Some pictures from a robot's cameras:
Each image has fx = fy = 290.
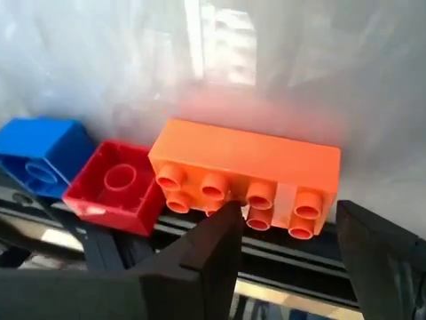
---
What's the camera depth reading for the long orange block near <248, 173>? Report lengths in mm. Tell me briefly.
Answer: About 90 millimetres.
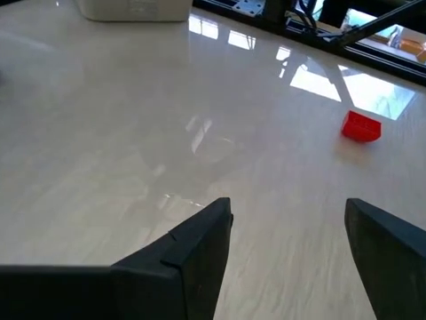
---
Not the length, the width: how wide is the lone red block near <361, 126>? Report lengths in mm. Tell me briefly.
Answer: 51 millimetres or so.
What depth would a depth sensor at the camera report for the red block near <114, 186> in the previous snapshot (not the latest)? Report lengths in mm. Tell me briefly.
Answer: Its depth is about 112 millimetres.
